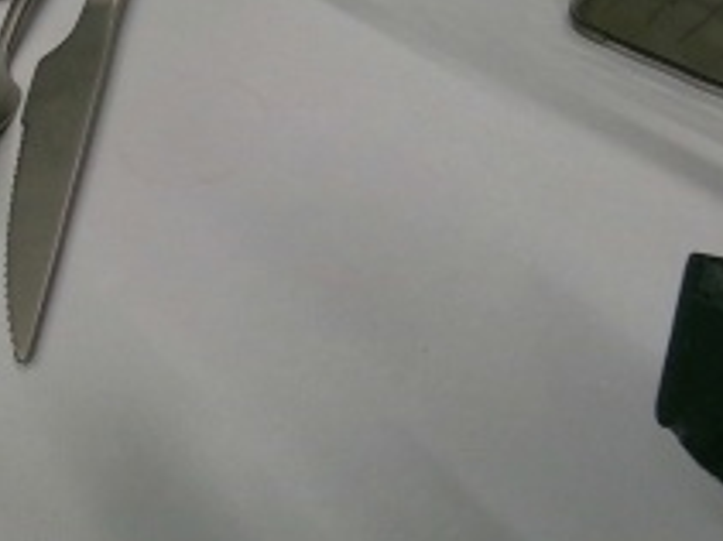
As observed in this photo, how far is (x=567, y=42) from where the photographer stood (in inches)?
7.90

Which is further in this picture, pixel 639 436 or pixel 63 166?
pixel 63 166

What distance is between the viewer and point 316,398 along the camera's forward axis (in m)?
0.142

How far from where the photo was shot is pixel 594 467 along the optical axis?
0.446 feet

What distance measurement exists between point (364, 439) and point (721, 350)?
6.6cm

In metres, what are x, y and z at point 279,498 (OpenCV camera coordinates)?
(-0.015, 0.039, 0.131)

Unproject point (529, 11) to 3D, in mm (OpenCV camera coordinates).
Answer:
(45, -70, 209)

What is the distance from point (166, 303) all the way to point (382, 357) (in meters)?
0.046

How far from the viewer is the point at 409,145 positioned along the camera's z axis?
17.9cm

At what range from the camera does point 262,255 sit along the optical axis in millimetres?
161

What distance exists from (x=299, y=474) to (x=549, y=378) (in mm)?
49

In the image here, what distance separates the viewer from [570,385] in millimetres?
145

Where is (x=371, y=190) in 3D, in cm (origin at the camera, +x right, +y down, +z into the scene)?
(0.2, -1.8, 17.1)

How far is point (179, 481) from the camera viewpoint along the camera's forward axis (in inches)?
5.19

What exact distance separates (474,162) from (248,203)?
0.053m

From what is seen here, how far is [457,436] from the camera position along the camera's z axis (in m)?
0.138

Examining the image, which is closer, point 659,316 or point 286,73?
point 659,316

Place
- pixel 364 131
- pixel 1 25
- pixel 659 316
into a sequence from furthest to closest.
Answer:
pixel 1 25
pixel 364 131
pixel 659 316

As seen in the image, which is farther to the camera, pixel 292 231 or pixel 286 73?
pixel 286 73

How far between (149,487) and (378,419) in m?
0.043

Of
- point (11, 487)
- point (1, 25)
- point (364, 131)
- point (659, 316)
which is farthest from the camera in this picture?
point (1, 25)

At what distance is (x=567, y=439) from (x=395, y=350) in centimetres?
3.3

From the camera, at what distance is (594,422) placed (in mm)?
140
